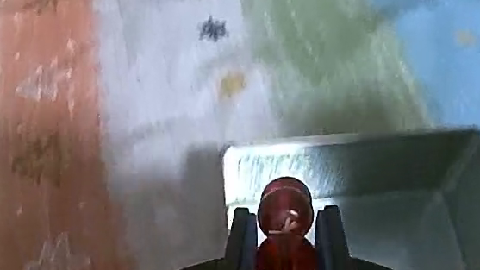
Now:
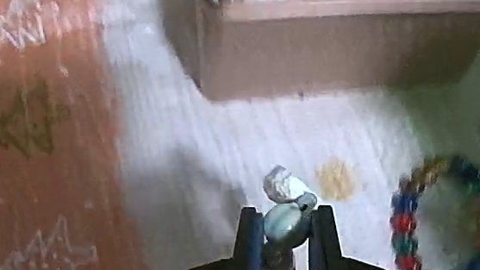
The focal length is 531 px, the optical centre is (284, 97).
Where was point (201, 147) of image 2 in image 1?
out of view
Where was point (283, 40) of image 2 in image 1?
out of view
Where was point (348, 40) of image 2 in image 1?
out of view
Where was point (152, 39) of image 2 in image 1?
out of view
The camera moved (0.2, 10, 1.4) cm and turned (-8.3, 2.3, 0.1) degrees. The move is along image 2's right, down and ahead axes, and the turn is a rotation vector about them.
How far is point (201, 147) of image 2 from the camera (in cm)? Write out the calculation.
Same point in image 1: out of view, so can't triangulate
Estimated depth ≈ 24.0 cm
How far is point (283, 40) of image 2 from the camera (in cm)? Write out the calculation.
Same point in image 1: out of view, so can't triangulate
Estimated depth ≈ 22.1 cm
